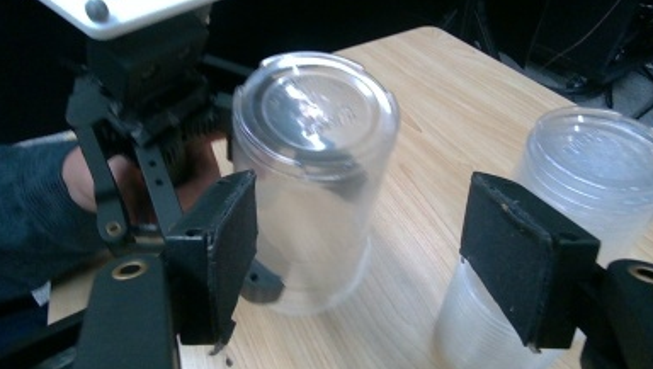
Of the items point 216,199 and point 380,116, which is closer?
point 216,199

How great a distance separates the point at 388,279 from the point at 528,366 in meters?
0.119

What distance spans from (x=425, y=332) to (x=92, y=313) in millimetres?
260

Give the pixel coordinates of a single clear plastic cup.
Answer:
(313, 189)

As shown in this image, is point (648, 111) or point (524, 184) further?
point (648, 111)

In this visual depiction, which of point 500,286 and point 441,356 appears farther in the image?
point 441,356

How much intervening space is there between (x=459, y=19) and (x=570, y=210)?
1.529 metres

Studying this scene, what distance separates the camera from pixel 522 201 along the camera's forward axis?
8.2 cm

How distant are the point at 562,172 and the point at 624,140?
0.030 m

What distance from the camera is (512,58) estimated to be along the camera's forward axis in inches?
56.24

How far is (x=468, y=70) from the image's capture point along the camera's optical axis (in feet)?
1.730

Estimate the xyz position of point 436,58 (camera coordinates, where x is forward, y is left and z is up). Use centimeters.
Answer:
(55.8, -16.6, 19.1)

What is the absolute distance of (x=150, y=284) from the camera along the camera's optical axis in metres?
0.062

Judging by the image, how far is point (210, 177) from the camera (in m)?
0.200

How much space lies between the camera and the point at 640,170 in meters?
0.126

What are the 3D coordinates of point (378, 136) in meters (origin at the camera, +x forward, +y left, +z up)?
(0.102, -0.014, 0.013)

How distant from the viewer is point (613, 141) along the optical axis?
5.37 inches

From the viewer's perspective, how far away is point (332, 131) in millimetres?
101
